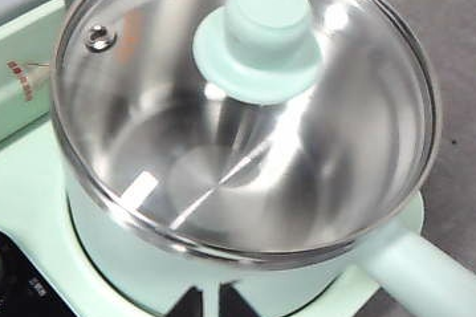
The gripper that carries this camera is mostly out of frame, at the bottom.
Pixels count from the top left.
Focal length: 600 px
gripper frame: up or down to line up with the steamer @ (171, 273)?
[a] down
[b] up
a
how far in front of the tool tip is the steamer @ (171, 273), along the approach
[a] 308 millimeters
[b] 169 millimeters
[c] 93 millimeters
c
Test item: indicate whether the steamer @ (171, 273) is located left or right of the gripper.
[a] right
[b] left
b
